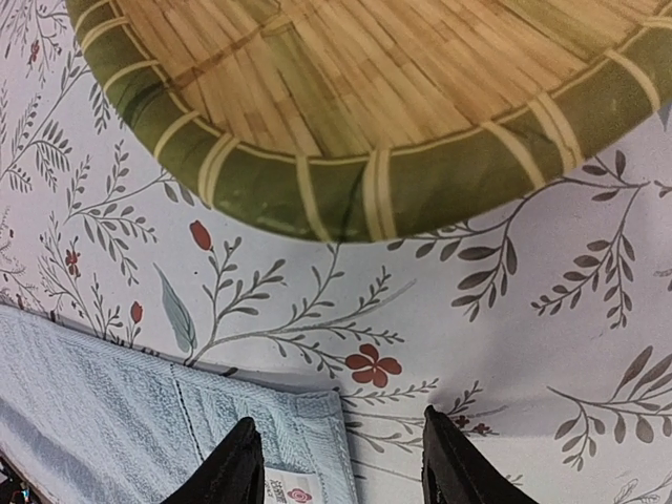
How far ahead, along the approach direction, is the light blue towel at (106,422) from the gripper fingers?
about 37mm
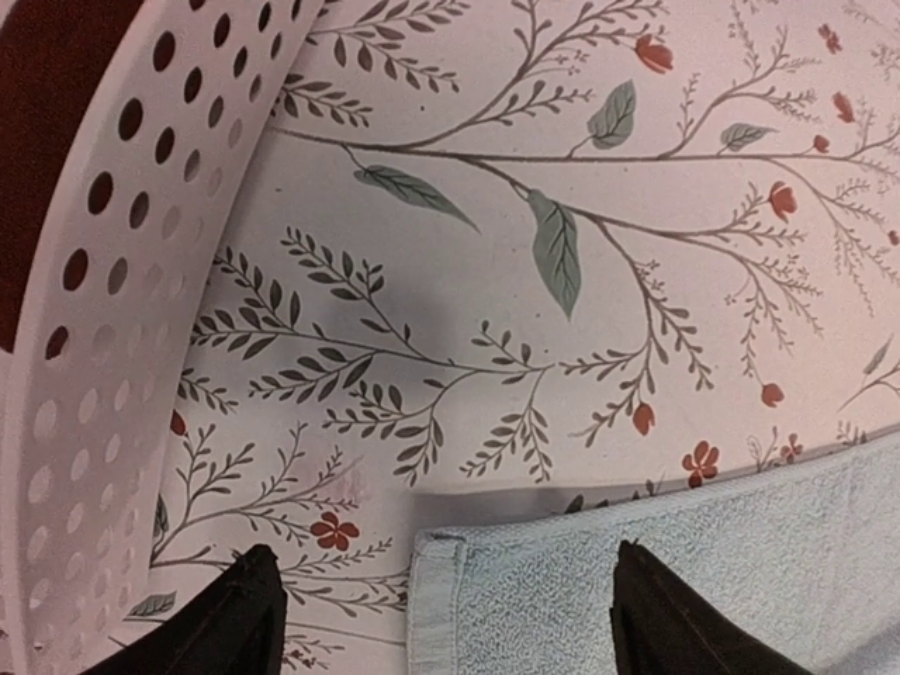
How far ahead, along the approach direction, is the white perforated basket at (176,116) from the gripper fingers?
about 33mm
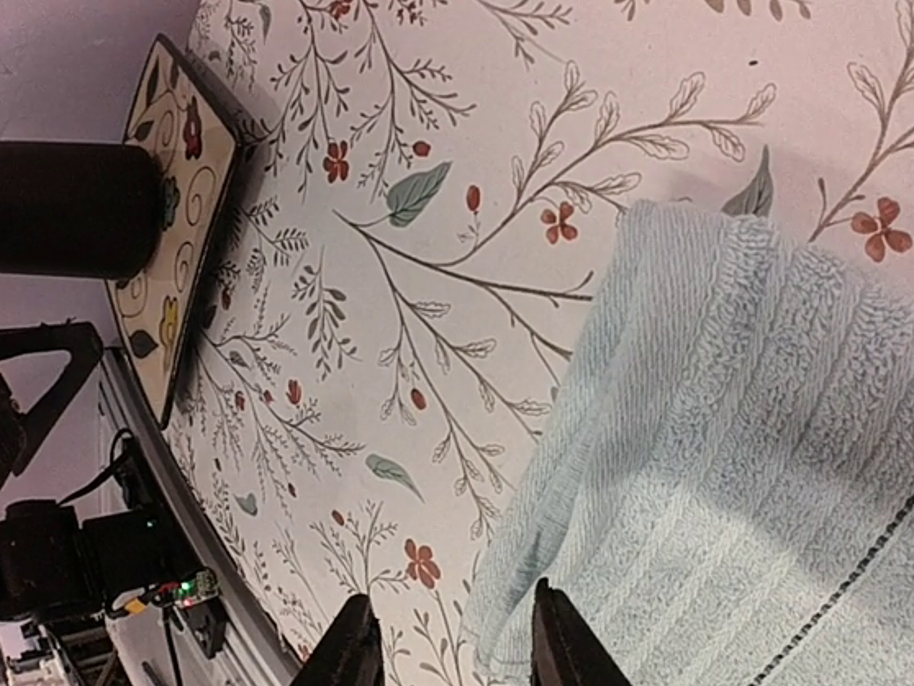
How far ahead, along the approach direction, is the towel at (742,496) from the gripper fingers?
about 20mm
